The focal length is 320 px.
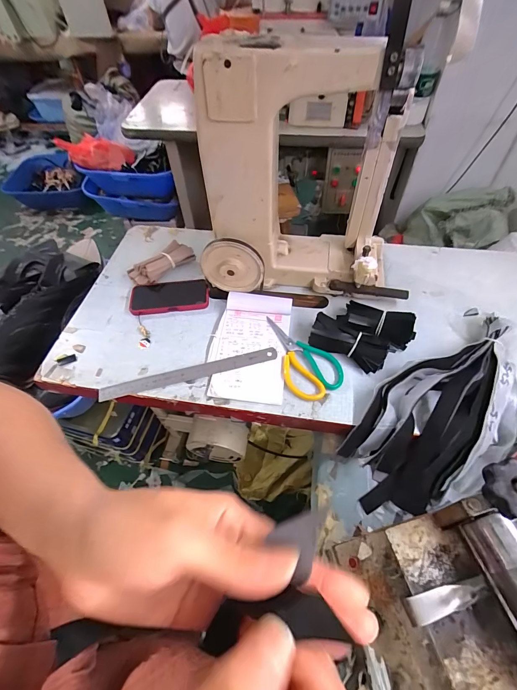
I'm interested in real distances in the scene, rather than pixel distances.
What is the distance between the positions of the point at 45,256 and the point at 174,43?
1706 mm

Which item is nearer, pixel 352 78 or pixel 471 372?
pixel 352 78

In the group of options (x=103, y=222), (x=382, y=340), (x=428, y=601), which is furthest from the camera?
(x=103, y=222)

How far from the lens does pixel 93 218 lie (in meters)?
2.243

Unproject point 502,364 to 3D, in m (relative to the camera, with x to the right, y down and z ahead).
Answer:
(0.396, 0.032, 0.528)

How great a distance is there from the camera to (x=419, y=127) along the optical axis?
4.418ft

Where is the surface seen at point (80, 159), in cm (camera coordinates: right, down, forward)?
(-84.8, -88.2, 154.8)

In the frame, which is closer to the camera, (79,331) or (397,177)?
(79,331)

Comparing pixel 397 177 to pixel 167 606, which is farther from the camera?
pixel 397 177

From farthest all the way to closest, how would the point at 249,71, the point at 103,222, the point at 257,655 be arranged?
the point at 103,222, the point at 249,71, the point at 257,655

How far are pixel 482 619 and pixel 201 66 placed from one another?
2.268 ft

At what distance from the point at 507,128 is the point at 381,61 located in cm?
122.1

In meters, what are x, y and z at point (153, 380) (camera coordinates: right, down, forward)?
(-0.192, 0.064, 0.593)

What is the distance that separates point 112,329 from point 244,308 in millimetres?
275

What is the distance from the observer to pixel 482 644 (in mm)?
277

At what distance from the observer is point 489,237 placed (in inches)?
49.37

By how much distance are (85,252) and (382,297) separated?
1012 millimetres

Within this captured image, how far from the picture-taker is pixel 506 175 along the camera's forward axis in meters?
1.329

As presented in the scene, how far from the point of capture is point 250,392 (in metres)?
0.571

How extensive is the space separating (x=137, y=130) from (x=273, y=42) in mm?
1140

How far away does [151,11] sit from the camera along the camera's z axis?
2020 mm

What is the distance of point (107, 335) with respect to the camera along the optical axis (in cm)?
65.9

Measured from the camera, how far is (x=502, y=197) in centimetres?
121.9
